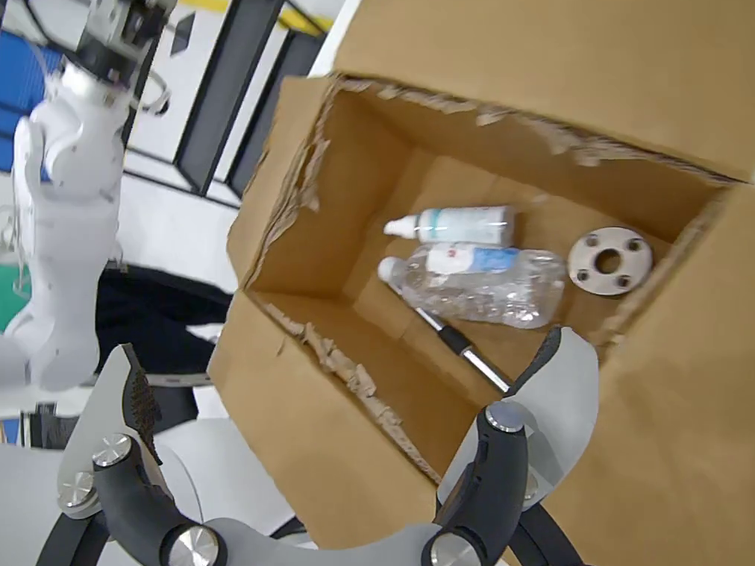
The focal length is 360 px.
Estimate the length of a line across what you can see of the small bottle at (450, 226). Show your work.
Real size ≈ 14.7 cm
Endpoints: (384, 226), (514, 226)
Size in the image = 514 - 384 = 130 px
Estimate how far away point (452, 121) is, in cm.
27.8
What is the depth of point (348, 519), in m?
0.289
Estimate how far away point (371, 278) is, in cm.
48.3
